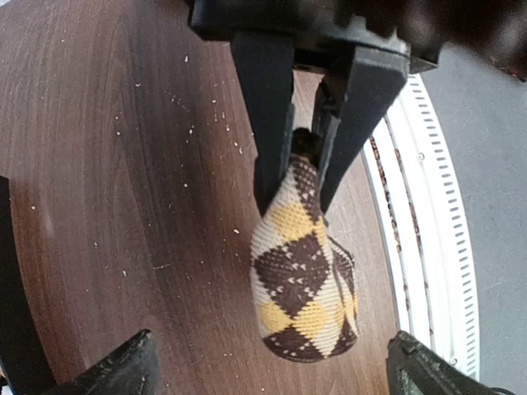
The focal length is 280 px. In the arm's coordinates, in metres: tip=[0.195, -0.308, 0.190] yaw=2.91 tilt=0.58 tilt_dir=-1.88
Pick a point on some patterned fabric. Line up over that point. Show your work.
Patterned fabric: at (302, 271)
Where the gripper would land: (273, 346)
Error right in the picture ≈ 0.010 m
Error up in the picture ≈ 0.029 m
Picture right, in the arm's axes = (cos(yaw), sin(yaw)) = (cos(2.91), sin(2.91)) = (-0.973, 0.230)
Picture up, in the arm's axes = (-sin(yaw), cos(yaw)) = (-0.230, -0.973)
Move = error right × picture right + error up × picture up = 0.010 × (-0.973, 0.230) + 0.029 × (-0.230, -0.973) = (-0.016, -0.026) m
New position = tip + move = (0.195, -0.308) + (-0.016, -0.026) = (0.179, -0.334) m
Distance to move = √((-0.016)² + (-0.026)²) = 0.031 m
Lined up to begin with (within 0.02 m)? 0.031 ≥ 0.02, so no
